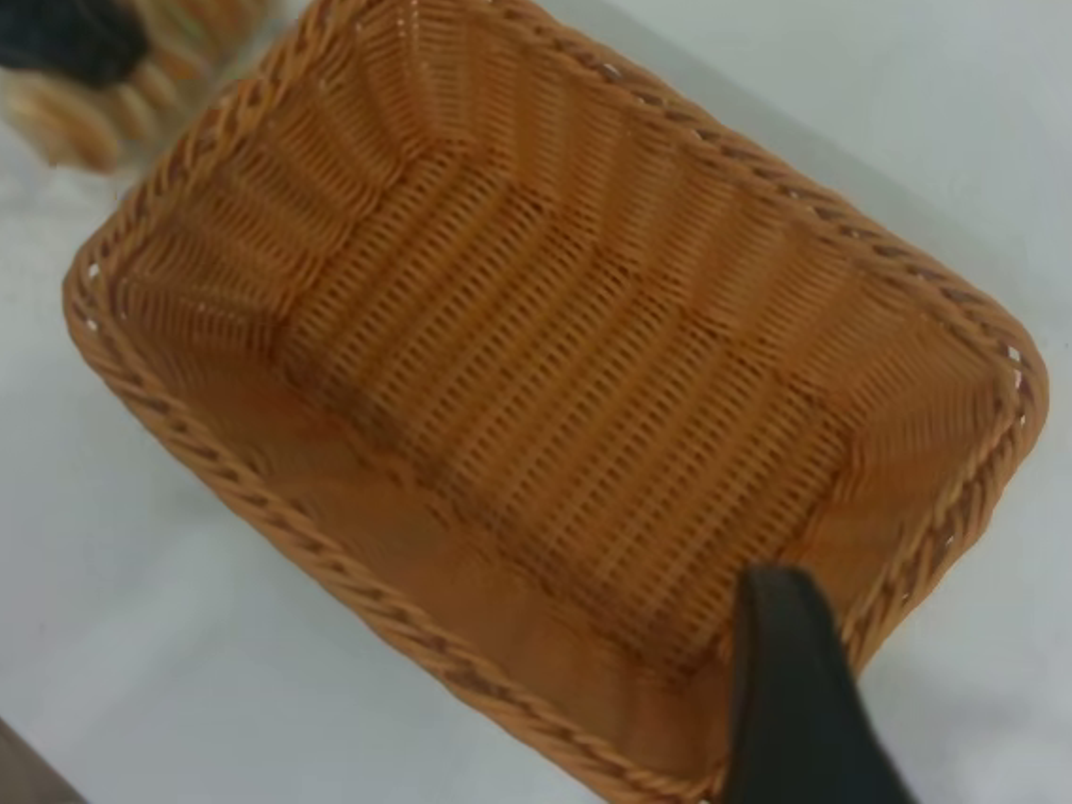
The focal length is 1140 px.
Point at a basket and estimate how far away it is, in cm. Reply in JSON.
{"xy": [521, 346], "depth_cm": 46.2}
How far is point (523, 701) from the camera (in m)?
0.35
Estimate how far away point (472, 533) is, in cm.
44.2
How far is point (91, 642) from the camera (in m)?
0.46
